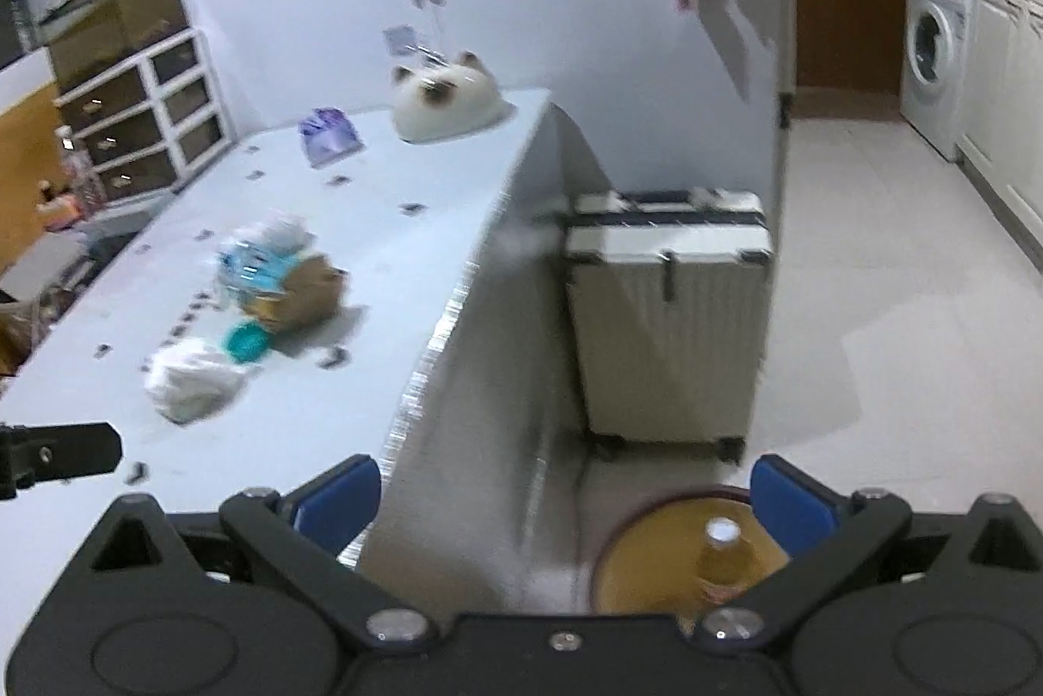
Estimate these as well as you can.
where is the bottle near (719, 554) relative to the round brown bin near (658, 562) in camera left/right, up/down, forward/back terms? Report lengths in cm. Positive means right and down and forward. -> (6.3, -2.2, -3.6)
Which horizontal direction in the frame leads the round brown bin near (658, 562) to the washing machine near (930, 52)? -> right
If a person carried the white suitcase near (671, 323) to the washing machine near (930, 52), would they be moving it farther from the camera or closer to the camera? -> farther
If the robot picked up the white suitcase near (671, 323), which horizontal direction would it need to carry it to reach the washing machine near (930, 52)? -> right
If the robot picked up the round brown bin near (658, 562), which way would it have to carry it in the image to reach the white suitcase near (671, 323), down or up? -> up
